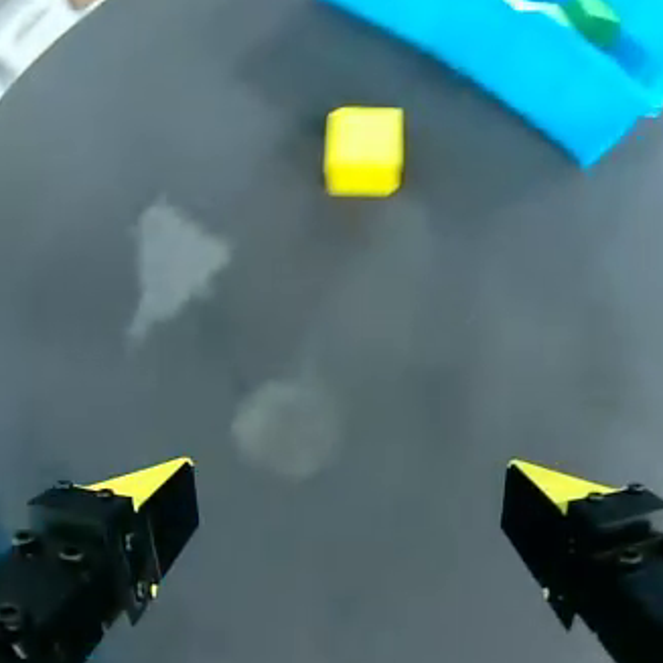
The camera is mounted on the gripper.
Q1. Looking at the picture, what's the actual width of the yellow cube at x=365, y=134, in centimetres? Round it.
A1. 3

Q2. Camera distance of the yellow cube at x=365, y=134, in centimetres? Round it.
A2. 18

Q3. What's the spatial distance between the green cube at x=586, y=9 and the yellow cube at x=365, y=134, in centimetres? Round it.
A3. 18

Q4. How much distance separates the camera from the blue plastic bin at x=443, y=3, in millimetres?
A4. 176

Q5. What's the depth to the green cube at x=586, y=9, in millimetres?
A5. 190

